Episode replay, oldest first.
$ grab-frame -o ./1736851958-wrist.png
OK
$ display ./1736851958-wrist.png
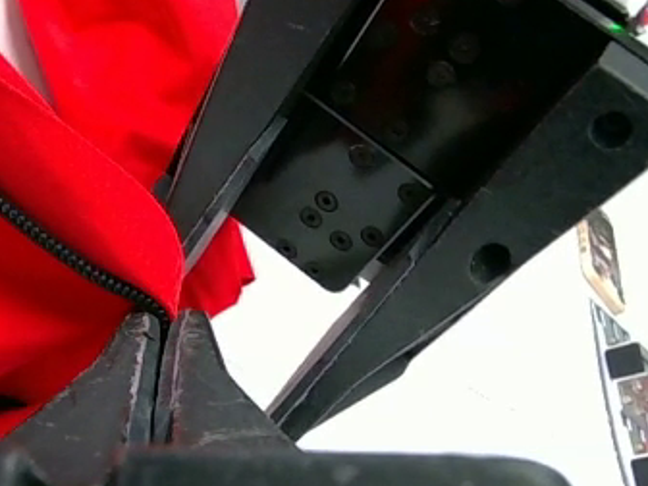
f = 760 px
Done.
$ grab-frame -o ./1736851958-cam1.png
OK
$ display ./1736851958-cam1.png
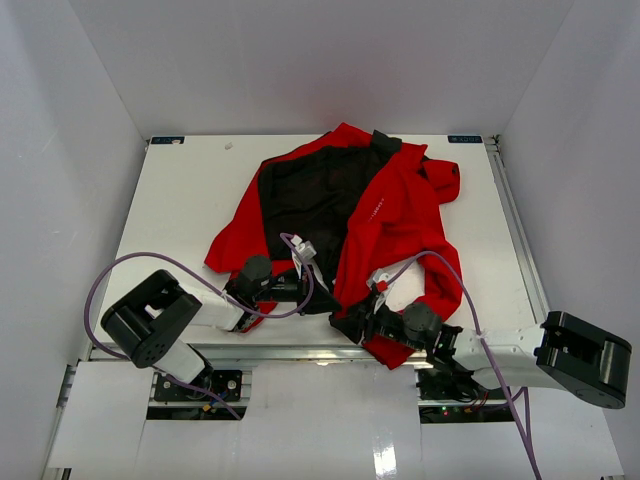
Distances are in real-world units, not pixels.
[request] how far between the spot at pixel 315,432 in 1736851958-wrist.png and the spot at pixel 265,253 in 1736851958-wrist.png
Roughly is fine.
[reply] About 3 inches
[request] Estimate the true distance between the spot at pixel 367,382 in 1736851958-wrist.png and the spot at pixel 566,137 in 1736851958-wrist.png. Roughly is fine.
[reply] About 3 inches
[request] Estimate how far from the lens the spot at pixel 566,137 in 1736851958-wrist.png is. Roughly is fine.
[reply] About 6 inches
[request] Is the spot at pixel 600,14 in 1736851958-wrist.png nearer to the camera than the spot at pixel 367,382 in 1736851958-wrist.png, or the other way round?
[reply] The spot at pixel 600,14 in 1736851958-wrist.png
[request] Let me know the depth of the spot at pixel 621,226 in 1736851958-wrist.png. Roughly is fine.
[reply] About 45 inches
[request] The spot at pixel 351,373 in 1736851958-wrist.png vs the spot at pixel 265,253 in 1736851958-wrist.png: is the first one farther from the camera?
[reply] No
